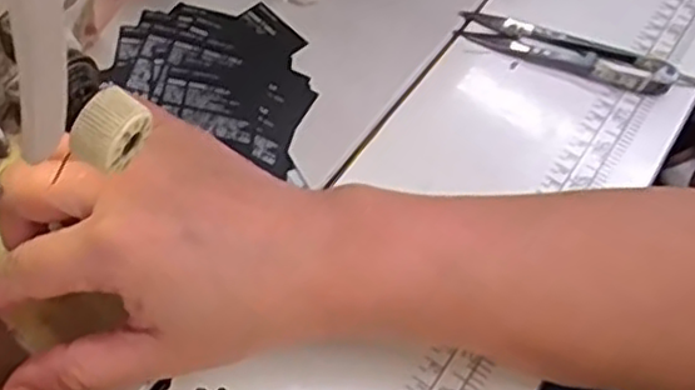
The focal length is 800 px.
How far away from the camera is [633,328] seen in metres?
0.292

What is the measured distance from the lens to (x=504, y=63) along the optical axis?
404 millimetres

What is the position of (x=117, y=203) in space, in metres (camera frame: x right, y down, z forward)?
(-0.073, 0.003, 0.246)

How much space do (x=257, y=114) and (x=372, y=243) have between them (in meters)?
0.107

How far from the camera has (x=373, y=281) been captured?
267 mm

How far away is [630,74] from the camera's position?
0.404 meters

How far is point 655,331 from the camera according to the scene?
0.968 feet

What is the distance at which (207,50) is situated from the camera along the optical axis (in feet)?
1.192

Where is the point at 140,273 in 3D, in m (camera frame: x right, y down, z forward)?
(-0.064, 0.024, 0.242)

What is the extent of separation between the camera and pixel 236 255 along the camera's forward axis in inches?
10.10

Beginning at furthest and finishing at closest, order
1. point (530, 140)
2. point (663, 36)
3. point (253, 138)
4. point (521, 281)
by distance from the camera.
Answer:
point (663, 36) → point (530, 140) → point (253, 138) → point (521, 281)

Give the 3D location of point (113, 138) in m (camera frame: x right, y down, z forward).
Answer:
(-0.055, -0.013, 0.182)

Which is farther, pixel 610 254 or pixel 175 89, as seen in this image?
pixel 175 89

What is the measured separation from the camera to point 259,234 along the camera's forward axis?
26.3 centimetres

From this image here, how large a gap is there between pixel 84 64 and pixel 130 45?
0.571ft

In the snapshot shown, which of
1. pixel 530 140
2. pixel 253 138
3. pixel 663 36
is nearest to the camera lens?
pixel 253 138

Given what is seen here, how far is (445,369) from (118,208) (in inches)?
5.52

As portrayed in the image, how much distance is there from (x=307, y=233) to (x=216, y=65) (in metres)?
0.124

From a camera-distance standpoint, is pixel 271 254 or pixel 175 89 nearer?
pixel 271 254

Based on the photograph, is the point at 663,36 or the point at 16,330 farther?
the point at 663,36

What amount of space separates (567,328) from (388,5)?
0.202 m

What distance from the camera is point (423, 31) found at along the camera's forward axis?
1.365ft
